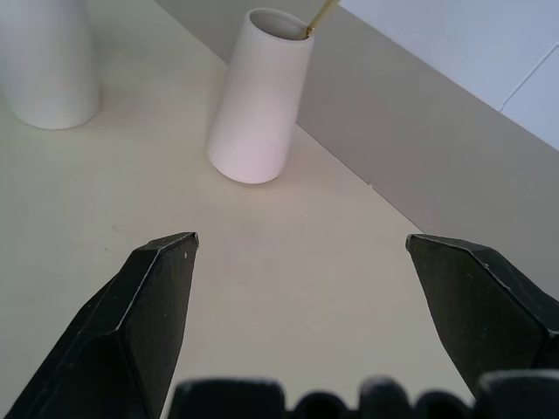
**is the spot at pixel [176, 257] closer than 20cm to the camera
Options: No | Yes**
Yes

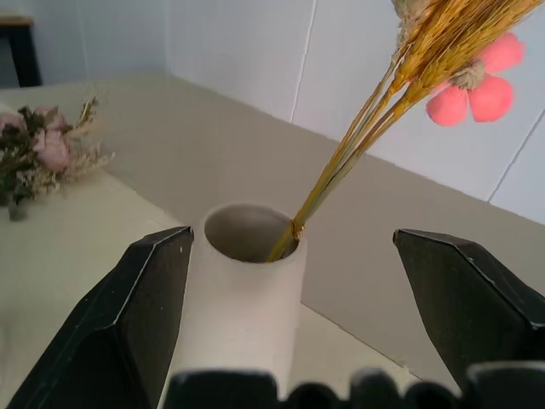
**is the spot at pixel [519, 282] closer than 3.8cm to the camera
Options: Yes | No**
No

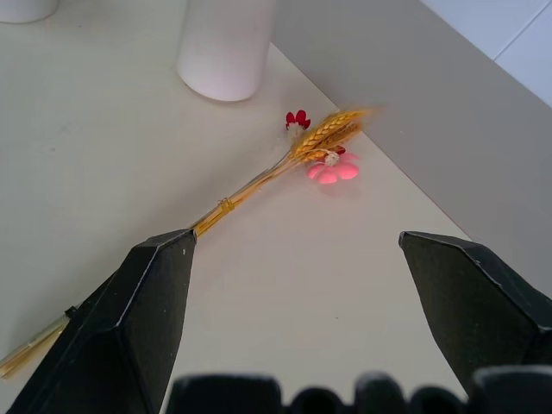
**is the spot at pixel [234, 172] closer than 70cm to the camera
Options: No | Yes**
Yes

